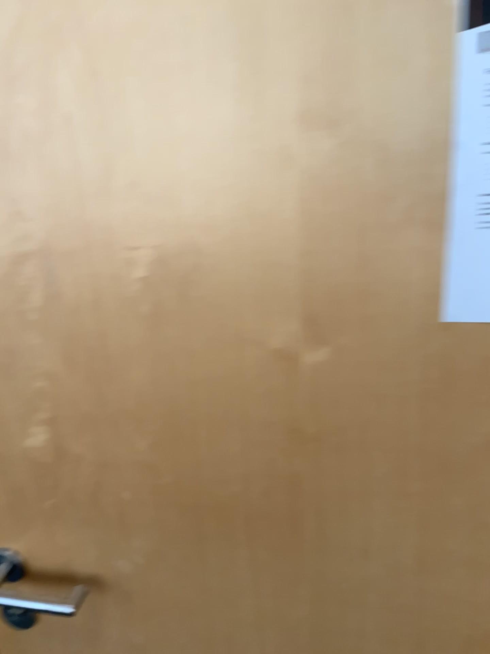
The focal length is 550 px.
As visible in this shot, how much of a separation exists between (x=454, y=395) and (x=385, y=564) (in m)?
0.23

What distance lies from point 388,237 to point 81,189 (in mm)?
320

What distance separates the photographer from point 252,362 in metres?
0.61

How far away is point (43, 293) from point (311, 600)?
1.64 feet

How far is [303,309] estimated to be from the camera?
57 cm

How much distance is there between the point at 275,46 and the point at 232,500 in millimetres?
501

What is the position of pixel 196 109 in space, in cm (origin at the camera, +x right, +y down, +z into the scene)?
(-5, -20, 53)

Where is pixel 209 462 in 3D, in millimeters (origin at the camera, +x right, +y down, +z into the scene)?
(-41, 170, 657)

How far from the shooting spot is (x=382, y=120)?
50cm

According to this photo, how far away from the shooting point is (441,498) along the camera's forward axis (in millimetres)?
617

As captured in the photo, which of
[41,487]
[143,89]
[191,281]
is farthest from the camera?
[41,487]

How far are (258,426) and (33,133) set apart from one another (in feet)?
1.31

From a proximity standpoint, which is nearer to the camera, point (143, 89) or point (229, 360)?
point (143, 89)

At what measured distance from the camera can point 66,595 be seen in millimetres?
753

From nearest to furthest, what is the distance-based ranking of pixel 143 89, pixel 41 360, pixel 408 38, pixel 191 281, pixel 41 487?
pixel 408 38 < pixel 143 89 < pixel 191 281 < pixel 41 360 < pixel 41 487

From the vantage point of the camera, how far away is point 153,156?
0.55 meters

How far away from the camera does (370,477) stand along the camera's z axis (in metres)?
0.62

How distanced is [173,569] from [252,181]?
0.51 metres

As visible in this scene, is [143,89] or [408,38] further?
[143,89]

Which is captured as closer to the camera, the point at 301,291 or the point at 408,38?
the point at 408,38

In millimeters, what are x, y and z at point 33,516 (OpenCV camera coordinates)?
(-281, 262, 734)

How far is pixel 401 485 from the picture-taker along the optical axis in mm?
622

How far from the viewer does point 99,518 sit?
2.35 feet
